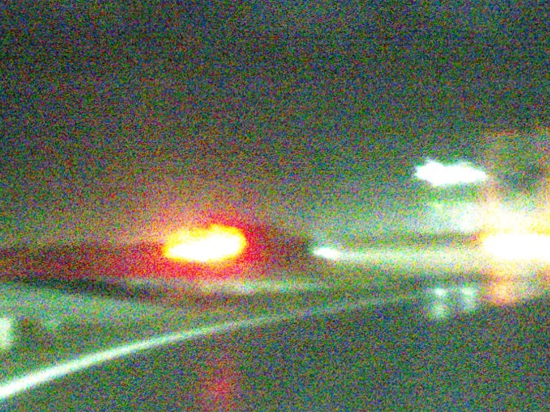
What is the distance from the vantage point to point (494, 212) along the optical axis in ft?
207

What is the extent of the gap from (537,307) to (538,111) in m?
5.32

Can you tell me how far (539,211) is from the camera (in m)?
61.5

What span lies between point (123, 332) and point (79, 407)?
9.47m

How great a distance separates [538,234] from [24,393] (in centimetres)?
4460

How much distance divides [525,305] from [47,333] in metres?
36.8

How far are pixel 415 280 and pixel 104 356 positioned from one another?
2340cm

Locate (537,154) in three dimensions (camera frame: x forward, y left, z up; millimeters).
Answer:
(61525, -7143, 1388)

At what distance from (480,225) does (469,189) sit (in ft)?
3.41

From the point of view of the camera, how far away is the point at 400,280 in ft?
148

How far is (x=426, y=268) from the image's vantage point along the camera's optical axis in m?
45.2

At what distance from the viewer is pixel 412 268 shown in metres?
45.4

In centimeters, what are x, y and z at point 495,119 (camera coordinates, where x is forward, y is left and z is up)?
(6270, -610, 240)

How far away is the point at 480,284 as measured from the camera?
63.1m

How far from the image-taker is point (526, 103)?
62.0 m

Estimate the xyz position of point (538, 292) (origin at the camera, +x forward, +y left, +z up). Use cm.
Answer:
(6190, -722, -234)

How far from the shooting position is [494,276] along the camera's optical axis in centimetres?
6302

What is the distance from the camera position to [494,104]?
206 ft
